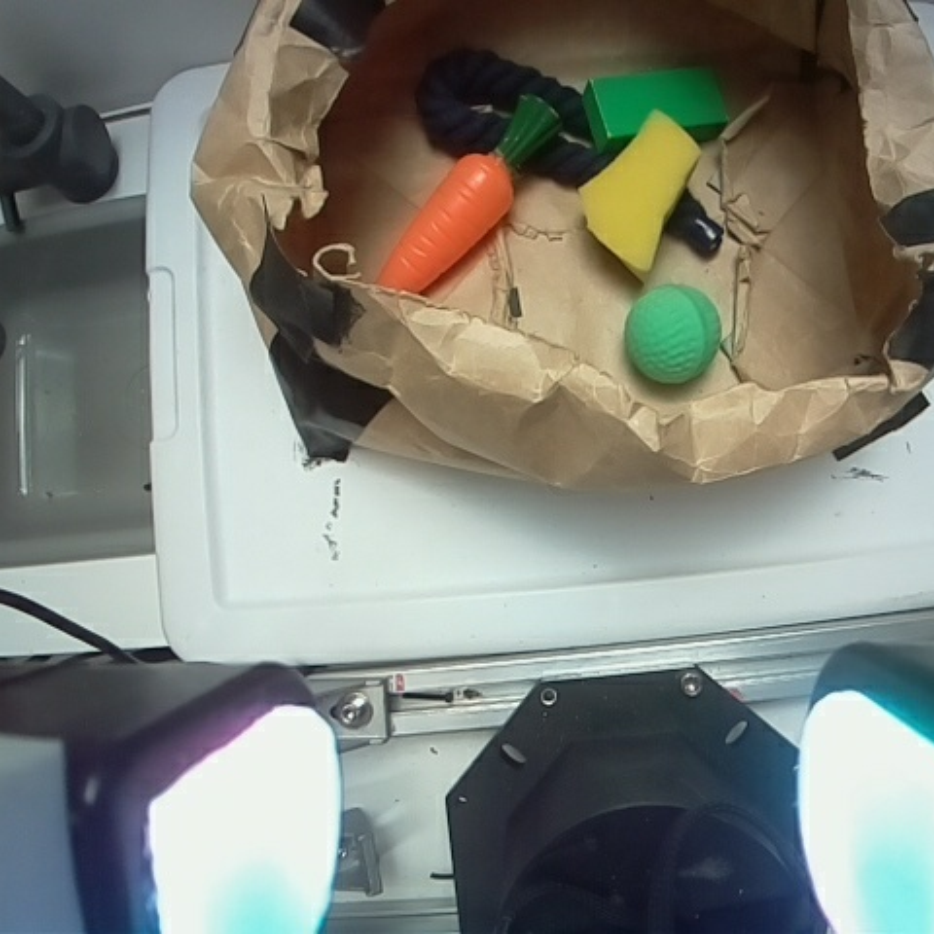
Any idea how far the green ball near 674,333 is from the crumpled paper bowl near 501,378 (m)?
Around 0.106 meters

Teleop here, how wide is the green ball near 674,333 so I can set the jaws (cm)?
Around 4.0 centimeters

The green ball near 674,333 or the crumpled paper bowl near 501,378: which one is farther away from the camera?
The green ball

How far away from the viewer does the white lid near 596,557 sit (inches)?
Around 11.0 inches

